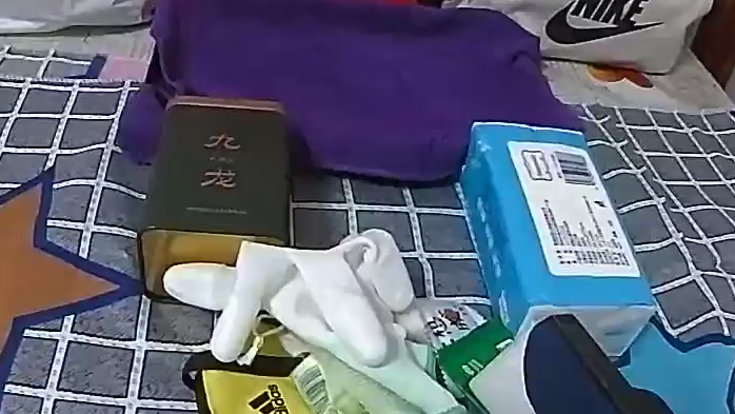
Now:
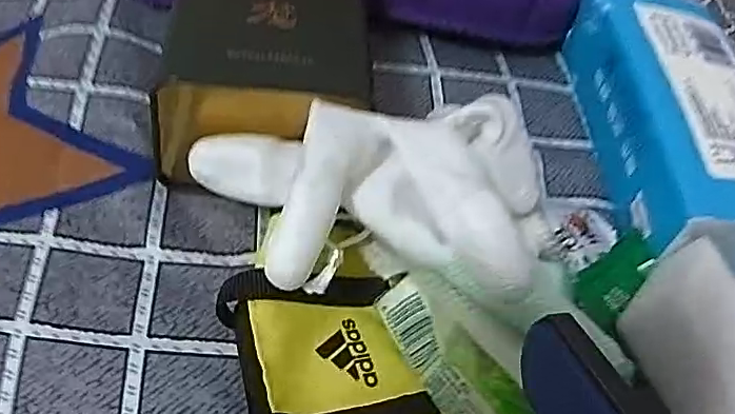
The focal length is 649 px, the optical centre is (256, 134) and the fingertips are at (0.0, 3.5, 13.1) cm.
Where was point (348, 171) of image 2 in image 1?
[265, 286]
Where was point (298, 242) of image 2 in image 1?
[232, 332]
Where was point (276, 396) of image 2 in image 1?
out of view
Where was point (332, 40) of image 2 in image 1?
[260, 196]
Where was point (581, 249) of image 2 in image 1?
[449, 334]
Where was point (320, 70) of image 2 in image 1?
[251, 218]
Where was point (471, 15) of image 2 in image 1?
[383, 160]
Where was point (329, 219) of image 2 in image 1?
[253, 318]
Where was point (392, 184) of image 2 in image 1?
[296, 295]
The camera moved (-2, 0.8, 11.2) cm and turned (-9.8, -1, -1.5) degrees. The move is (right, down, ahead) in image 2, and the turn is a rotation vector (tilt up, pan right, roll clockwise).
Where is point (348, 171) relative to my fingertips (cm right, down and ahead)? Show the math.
Same point in image 1: (265, 286)
Lens distortion: small
With the camera's turn undone = (265, 286) rotated by (9.8, 1, 1.5) degrees = (274, 173)
Parallax in x = 274 - 348 = -74 px
Pixels from centre = 274 - 256 = 18 px
Depth = (focal length * move right - pixels from centre * move ahead) / parallax = (649 * (-2) - 18 * 11.2) / (-74) = (-1298 - 201.6) / (-74) = -1499.6 / (-74) = 20.3 cm
Right of the camera = (x - centre x) * depth / focal length = (348 - 256) * 20.3 / 649 = 2.9 cm
Down from the camera = (y - centre y) * depth / focal length = (171 - 134) * 20.3 / 649 = 1.2 cm
From the fingertips = (right, down, depth) - fingertips = (2.9, 1.2, 20.3) - (0.0, 3.5, 13.1) = (2.9, -2.3, 7.2) cm
Between the fingers? no
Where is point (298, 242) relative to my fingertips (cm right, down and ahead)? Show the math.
Same point in image 1: (232, 332)
Lens distortion: small
With the camera's turn undone = (232, 332) rotated by (9.8, 1, 1.5) degrees = (240, 215)
Parallax in x = 240 - 298 = -58 px
Pixels from centre = 240 - 256 = -16 px
Depth = (focal length * move right - pixels from centre * move ahead) / parallax = (649 * (-2) - (-16) * 11.2) / (-58) = (-1298 - (-179.2)) / (-58) = -1118.8 / (-58) = 19.3 cm
Right of the camera = (x - centre x) * depth / focal length = (298 - 256) * 19.3 / 649 = 1.2 cm
Down from the camera = (y - centre y) * depth / focal length = (242 - 134) * 19.3 / 649 = 3.2 cm
From the fingertips = (right, down, depth) - fingertips = (1.2, 3.2, 19.3) - (0.0, 3.5, 13.1) = (1.2, -0.3, 6.2) cm
Between the fingers? no
